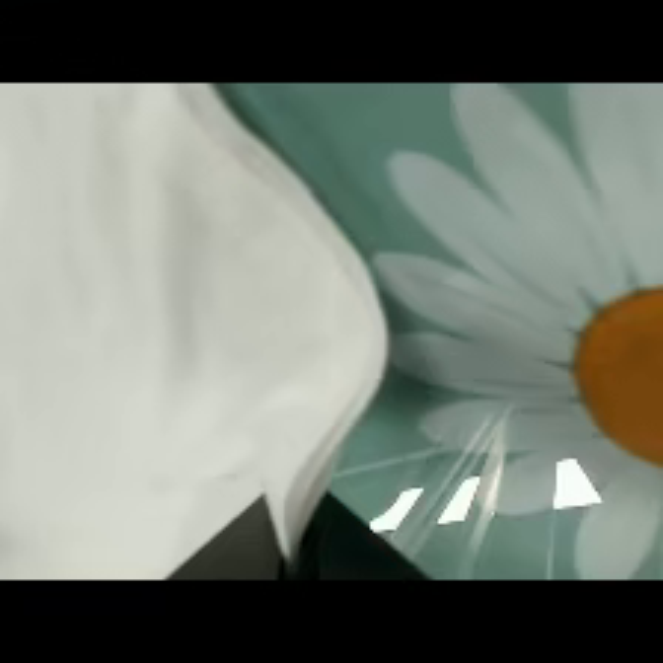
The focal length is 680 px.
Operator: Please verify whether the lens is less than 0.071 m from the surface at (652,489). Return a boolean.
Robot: False
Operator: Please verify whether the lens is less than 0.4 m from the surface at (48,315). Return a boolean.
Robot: True
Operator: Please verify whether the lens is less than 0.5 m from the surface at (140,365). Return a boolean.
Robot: True
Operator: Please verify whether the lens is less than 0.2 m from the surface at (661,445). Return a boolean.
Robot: True
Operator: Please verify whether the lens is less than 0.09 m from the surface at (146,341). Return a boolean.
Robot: False
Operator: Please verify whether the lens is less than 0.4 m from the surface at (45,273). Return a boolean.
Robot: True
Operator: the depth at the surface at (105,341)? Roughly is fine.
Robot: 0.23 m
